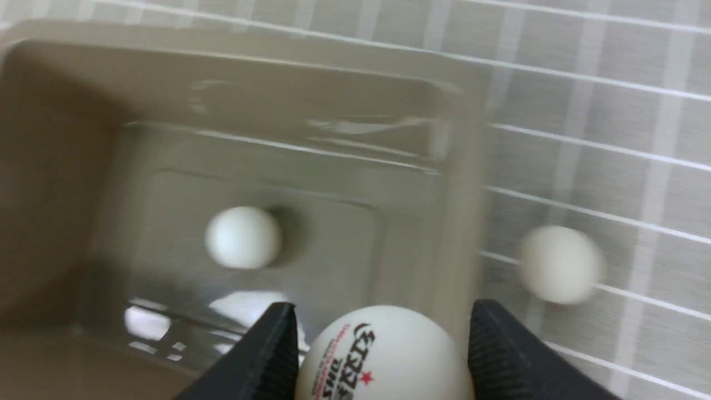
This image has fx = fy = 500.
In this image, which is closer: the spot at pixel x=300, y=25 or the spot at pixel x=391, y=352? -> the spot at pixel x=391, y=352
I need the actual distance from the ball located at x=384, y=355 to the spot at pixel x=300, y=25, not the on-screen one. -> around 31.3 centimetres
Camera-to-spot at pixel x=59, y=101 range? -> around 32.3 centimetres
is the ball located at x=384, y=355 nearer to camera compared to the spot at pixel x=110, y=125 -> yes
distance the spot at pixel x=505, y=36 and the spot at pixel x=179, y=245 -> around 25.7 centimetres
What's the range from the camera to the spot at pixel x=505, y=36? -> around 32.1 centimetres
